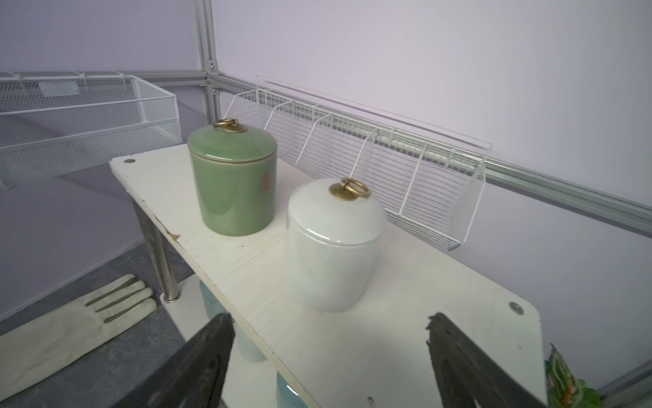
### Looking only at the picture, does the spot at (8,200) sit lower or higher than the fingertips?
Higher.

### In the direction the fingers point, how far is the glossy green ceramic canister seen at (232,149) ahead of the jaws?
13.0 centimetres.

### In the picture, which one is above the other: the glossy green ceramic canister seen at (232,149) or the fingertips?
The glossy green ceramic canister seen at (232,149).

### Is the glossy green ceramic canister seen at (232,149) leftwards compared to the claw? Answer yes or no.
Yes.

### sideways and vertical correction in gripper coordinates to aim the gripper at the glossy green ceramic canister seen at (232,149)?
Left: 8.4 centimetres, then up: 3.5 centimetres.

